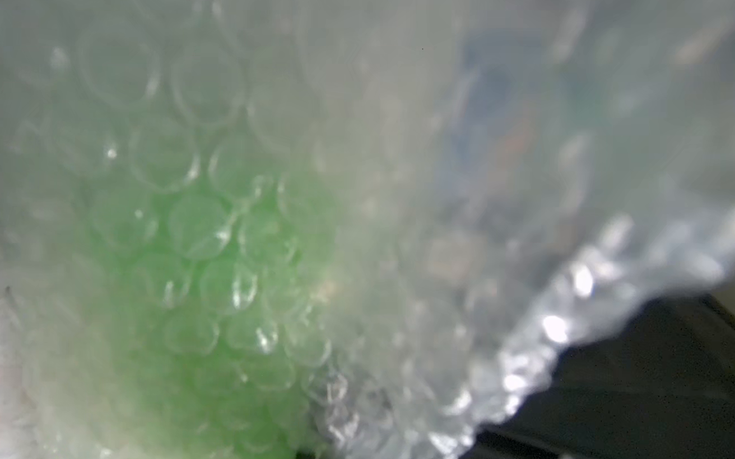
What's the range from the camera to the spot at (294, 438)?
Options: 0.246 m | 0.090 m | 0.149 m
0.090 m
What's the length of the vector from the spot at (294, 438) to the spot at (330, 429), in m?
0.011 m
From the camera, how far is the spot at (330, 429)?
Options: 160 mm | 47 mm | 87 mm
87 mm
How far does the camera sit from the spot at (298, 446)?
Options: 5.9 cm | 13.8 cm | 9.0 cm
9.0 cm
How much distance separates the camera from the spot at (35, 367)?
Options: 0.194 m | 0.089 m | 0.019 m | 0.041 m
0.089 m
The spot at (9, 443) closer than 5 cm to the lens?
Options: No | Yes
No
